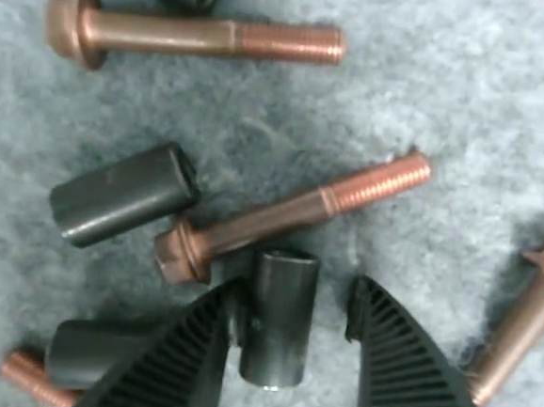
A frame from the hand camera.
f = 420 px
<question>What's the spatial distance between the sleeve at 89,352 and the bolt at 286,215? Reply in plain English.</question>
<answer>About 6 centimeters apart.</answer>
<question>What's the spatial distance between point 467,138 and point 500,214? Reply in plain English.</question>
<answer>About 2 centimeters apart.</answer>
<question>What's the spatial distance between point 347,331 and point 491,131? Reply in plain English.</question>
<answer>About 6 centimeters apart.</answer>
<question>What's the spatial distance between point 301,267 and point 254,330? Reply in plain English.</question>
<answer>About 2 centimeters apart.</answer>
<question>please estimate depth for the bolt at 286,215
Reply in plain English.</question>
<answer>Depth: 10 centimeters.</answer>
<question>What's the depth of point 467,138 in this frame? Reply in plain English.</question>
<answer>10 centimeters.</answer>
<question>Guess how far the sleeve at 89,352 is from the lens. Reply in plain English.</question>
<answer>The sleeve at 89,352 sits about 10 centimeters away.</answer>
<question>Tell me the distance from the camera to point 491,131. Reply in plain English.</question>
<answer>It's about 10 centimeters away.</answer>
